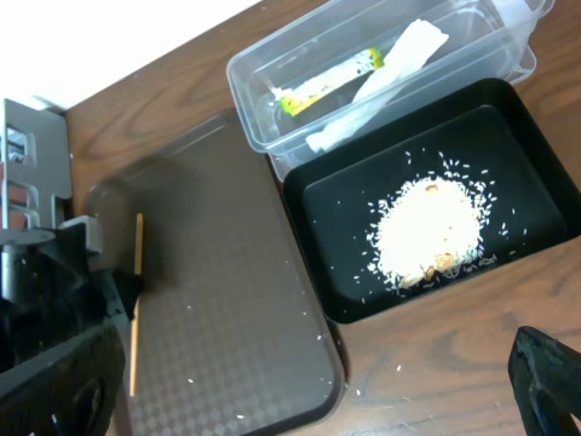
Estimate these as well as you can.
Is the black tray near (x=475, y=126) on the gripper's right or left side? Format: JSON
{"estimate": "right"}
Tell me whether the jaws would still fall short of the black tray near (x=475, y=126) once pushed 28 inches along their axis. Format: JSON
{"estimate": false}
